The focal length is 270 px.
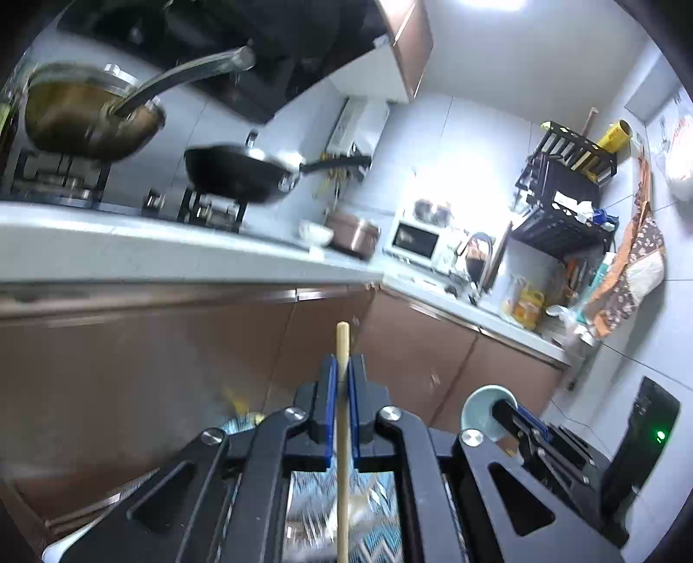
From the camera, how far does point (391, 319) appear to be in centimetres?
104.2

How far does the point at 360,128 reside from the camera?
4.040ft

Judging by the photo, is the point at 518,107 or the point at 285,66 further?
the point at 518,107

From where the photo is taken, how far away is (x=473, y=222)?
141.3 cm

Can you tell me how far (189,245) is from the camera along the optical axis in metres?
0.237

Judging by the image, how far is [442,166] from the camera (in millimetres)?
1460

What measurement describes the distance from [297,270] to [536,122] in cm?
192.0

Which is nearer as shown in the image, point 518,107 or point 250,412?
point 250,412

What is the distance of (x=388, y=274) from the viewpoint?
104.4 centimetres

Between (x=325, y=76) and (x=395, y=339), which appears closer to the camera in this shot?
(x=325, y=76)

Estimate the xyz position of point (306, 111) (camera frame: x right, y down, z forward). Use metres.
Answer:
(-0.173, -0.857, 1.045)

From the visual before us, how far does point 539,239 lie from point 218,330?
1.473 metres

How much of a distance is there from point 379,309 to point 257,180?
700 mm

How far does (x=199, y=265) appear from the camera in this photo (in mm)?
259

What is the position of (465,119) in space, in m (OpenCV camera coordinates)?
(0.822, -1.152, 1.370)

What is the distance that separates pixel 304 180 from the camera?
1279mm

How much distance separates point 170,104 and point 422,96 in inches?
65.71

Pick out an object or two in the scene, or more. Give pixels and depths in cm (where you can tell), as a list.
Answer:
- bowl (481,407): 18.8 cm
- thin wooden chopstick (342,433)
